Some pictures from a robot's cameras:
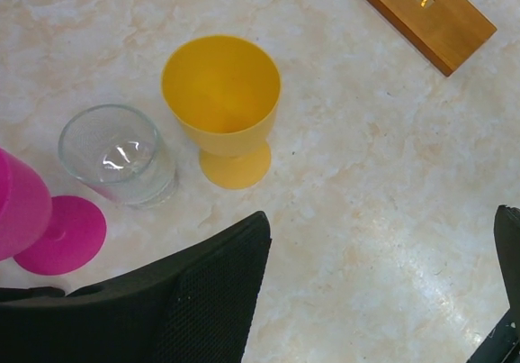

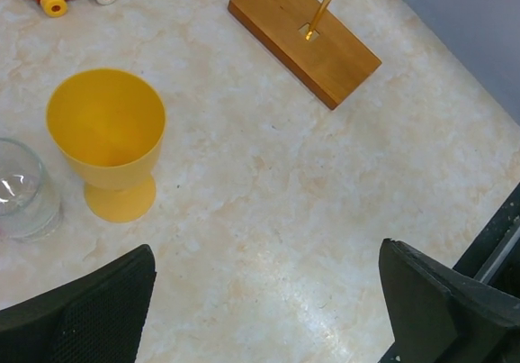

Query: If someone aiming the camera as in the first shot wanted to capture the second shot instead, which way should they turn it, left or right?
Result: right
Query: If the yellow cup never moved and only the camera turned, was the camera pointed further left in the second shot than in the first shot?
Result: no
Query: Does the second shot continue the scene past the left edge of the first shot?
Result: no
